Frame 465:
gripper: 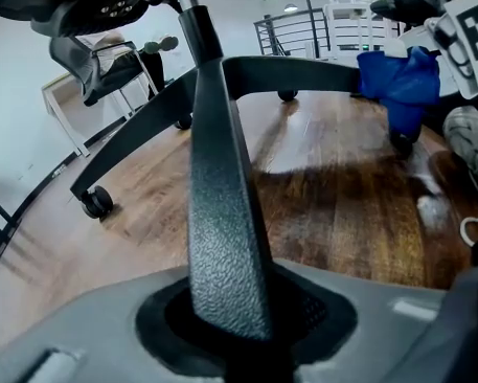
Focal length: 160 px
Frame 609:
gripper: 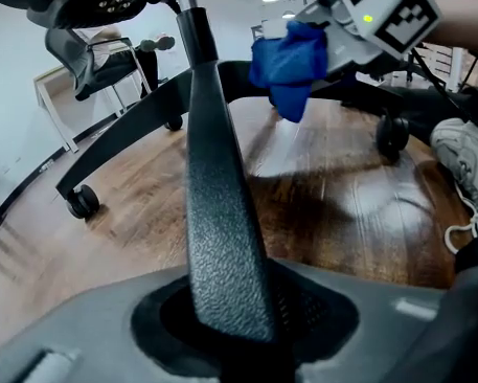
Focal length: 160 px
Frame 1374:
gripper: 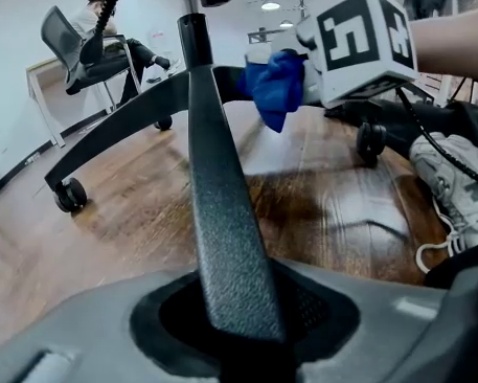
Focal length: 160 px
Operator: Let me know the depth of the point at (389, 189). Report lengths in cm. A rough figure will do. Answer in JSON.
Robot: {"answer_cm": 19}
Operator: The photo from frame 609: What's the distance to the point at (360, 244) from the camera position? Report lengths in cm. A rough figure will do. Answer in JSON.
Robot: {"answer_cm": 13}
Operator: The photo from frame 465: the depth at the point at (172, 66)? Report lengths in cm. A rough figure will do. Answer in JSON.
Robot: {"answer_cm": 227}
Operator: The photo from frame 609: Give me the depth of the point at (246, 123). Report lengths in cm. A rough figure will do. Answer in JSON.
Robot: {"answer_cm": 42}
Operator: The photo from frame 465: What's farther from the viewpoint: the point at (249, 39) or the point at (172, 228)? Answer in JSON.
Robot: {"answer": "point at (249, 39)"}
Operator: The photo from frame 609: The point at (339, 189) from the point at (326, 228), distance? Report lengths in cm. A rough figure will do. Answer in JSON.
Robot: {"answer_cm": 7}
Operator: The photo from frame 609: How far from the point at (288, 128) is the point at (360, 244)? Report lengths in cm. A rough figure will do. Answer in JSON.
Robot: {"answer_cm": 30}
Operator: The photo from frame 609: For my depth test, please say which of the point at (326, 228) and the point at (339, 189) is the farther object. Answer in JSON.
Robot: {"answer": "point at (339, 189)"}
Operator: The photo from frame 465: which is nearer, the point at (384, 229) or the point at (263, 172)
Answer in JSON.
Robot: {"answer": "point at (384, 229)"}
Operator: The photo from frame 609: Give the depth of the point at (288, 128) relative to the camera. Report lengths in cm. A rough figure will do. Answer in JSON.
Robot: {"answer_cm": 35}
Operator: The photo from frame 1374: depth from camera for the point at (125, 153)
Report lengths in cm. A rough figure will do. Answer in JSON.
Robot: {"answer_cm": 42}
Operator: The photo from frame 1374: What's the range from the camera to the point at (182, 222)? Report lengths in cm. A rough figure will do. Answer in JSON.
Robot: {"answer_cm": 20}
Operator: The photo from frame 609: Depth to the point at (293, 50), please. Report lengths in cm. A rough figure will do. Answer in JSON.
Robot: {"answer_cm": 12}
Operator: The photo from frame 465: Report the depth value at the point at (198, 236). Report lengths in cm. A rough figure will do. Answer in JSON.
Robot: {"answer_cm": 9}
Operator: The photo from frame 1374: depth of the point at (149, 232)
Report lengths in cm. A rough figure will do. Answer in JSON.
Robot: {"answer_cm": 20}
